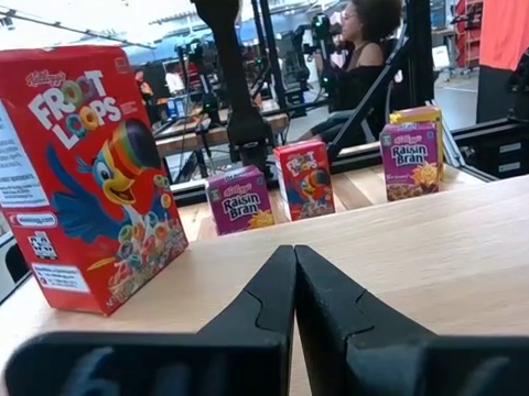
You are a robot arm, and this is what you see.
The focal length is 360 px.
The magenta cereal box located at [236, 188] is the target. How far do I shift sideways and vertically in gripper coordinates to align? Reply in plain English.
The alignment correction needed for the magenta cereal box located at [236, 188] in the gripper frame is 4.7 centimetres to the left and 8.1 centimetres down.
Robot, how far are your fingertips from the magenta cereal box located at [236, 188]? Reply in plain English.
The gap between the jaw tips and the magenta cereal box located at [236, 188] is about 33.9 centimetres.
